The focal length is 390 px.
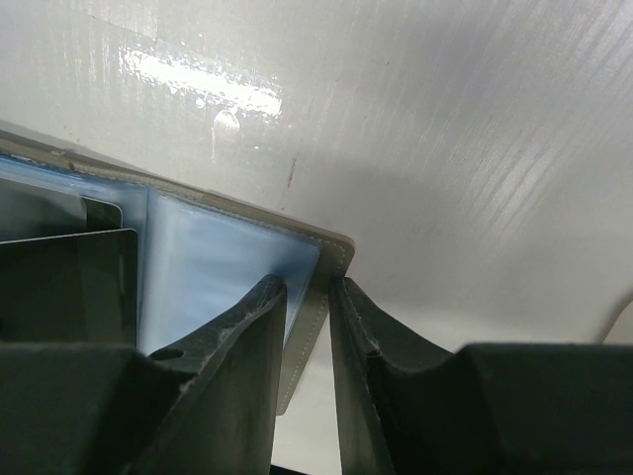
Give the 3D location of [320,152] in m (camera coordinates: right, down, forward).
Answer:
(0.002, -0.026, 0.124)

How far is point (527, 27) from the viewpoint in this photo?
0.328ft

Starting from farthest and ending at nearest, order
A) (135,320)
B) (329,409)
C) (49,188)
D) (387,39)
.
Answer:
(329,409), (135,320), (49,188), (387,39)

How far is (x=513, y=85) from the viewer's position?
0.354 feet

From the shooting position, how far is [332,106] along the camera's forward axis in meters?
0.116

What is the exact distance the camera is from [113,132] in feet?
0.417

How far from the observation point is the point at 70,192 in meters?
0.131

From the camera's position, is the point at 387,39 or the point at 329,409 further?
the point at 329,409

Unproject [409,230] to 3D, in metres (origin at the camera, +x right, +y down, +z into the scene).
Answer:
(0.034, -0.002, 0.137)

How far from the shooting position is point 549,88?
10.7 centimetres

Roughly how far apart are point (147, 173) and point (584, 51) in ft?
0.447

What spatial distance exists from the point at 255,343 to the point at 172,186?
3.04 inches

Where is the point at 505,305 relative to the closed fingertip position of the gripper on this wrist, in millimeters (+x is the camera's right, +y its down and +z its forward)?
(78, 9, 2)

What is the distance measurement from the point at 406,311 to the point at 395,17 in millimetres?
106

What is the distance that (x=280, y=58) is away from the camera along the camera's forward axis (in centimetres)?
11.0

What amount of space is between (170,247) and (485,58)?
0.395 ft

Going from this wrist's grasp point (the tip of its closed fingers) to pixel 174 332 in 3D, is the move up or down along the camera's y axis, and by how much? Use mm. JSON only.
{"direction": "down", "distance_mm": 24}

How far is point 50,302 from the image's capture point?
0.471 feet

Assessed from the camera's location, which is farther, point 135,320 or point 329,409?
point 329,409

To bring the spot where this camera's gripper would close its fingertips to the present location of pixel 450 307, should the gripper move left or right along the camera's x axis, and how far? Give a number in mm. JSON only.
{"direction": "right", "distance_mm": 57}

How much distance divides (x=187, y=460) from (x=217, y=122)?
0.100 meters

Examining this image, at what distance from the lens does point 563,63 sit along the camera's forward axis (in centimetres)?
10.4

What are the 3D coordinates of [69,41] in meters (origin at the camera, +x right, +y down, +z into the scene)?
(-0.072, -0.057, 0.113)

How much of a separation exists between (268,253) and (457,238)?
6.8 cm

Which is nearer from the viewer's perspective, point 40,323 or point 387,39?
point 387,39

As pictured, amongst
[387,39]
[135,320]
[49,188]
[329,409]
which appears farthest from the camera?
[329,409]

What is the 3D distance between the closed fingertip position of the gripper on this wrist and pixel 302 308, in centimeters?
1.5
